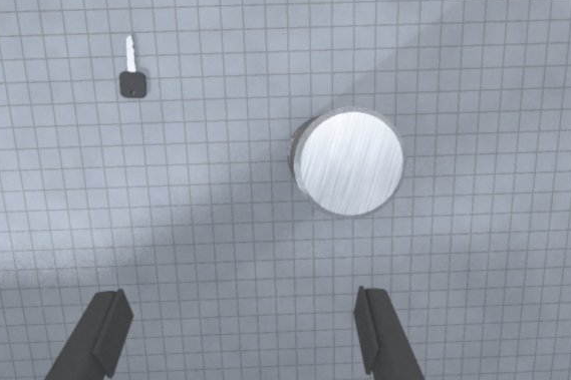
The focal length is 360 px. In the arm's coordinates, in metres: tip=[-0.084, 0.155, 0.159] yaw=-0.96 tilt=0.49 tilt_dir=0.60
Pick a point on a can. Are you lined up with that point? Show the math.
Can: pixel (347, 161)
Going straight down, the gripper lands at: (261, 188)
Offset right in the image ≈ 0.058 m
Offset up in the image ≈ 0.034 m
Image right, in the arm's axes = (cos(yaw), sin(yaw)) = (cos(-0.96), sin(-0.96)) = (0.574, -0.819)
Image up, in the arm's axes = (-sin(yaw), cos(yaw)) = (0.819, 0.574)
Move = offset right * image right + offset up * image up = 0.058 * (0.574, -0.819) + 0.034 * (0.819, 0.574) = (0.061, -0.028) m
Target = tip + move = (-0.084, 0.155) + (0.061, -0.028) = (-0.023, 0.127) m
Distance to move = sqrt(0.061^2 + (-0.028)^2) = 0.067 m
Lined up (within 0.02 m)? 0.067 >= 0.02, so no
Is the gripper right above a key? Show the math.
Key: pixel (131, 76)
Going straight down, the gripper lands at: (261, 188)
Offset right in the image ≈ -0.114 m
Offset up in the image ≈ 0.102 m
Image right, in the arm's axes = (cos(yaw), sin(yaw)) = (cos(-0.96), sin(-0.96)) = (0.574, -0.819)
Image up, in the arm's axes = (-sin(yaw), cos(yaw)) = (0.819, 0.574)
Move = offset right * image right + offset up * image up = -0.114 * (0.574, -0.819) + 0.102 * (0.819, 0.574) = (0.018, 0.152) m
Target = tip + move = (-0.084, 0.155) + (0.018, 0.152) = (-0.066, 0.307) m
Distance to move = sqrt(0.018^2 + 0.152^2) = 0.153 m
Lined up (within 0.02 m)? 0.153 >= 0.02, so no
